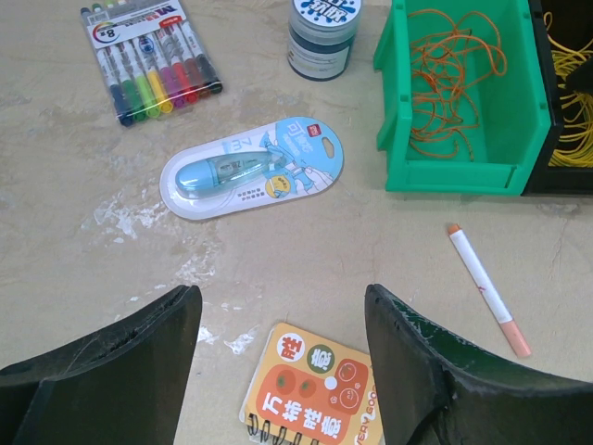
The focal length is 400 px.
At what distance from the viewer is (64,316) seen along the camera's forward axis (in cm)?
32.2

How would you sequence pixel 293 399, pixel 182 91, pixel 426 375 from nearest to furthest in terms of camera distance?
1. pixel 426 375
2. pixel 293 399
3. pixel 182 91

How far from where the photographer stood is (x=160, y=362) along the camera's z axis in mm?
104

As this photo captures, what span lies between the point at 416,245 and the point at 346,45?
19.1 centimetres

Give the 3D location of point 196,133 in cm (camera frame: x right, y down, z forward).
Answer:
(-9.3, -8.4, 37.6)

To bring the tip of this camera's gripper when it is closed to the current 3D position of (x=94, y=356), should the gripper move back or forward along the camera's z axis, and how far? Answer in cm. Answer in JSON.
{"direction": "back", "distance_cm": 6.9}

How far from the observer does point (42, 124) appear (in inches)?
14.61

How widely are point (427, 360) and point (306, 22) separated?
326 millimetres

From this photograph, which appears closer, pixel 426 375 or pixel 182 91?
pixel 426 375

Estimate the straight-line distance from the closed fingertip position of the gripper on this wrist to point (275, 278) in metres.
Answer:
0.193

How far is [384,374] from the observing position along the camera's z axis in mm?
114

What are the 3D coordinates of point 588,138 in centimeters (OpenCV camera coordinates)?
(28.7, -8.2, 38.3)

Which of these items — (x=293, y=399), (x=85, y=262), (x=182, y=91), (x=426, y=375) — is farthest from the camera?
(x=182, y=91)

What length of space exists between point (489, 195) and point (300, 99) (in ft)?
0.666

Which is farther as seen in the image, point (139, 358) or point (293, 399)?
point (293, 399)

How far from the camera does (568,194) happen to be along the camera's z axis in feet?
1.140

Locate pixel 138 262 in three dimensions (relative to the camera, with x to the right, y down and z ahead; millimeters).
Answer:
(-134, 34, 338)

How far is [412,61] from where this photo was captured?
398 millimetres

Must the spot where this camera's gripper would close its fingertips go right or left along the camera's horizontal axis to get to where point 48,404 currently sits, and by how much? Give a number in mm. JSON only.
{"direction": "left", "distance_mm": 31}

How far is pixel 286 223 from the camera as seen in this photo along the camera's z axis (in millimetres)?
354

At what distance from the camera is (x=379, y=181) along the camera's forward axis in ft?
1.216

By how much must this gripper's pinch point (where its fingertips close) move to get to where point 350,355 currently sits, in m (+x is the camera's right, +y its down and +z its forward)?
(0.049, 0.079, 0.166)

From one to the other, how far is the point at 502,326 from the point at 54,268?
0.381 metres

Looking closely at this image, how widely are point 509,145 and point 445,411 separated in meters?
0.337

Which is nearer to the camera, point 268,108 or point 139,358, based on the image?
point 139,358

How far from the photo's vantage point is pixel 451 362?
3.03 inches

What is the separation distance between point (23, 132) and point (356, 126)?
31.0cm
